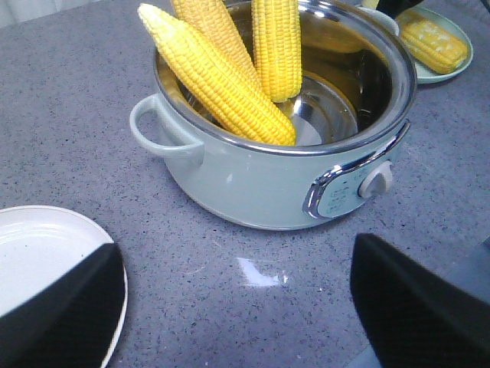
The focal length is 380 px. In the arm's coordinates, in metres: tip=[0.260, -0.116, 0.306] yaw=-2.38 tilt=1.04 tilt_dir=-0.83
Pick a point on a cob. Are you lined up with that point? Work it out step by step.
Cob: at (239, 105)
Going straight down, the gripper lands: below the image
Error right in the image ≈ 0.010 m
Error up in the image ≈ 0.203 m
Image right, in the arm's axes = (cos(yaw), sin(yaw)) = (cos(-2.38), sin(-2.38)) = (-0.724, -0.690)
Image up, in the arm's axes = (-sin(yaw), cos(yaw)) = (0.690, -0.724)
Move = error right × image right + error up × image up = 0.010 × (-0.724, -0.690) + 0.203 × (0.690, -0.724) = (0.133, -0.154) m
Target = tip + move = (0.260, -0.116) + (0.133, -0.154) = (0.393, -0.270) m
Distance to move = √(0.133² + (-0.154)²) = 0.203 m
Lined up (within 0.02 m)? 0.203 ≥ 0.02, so no
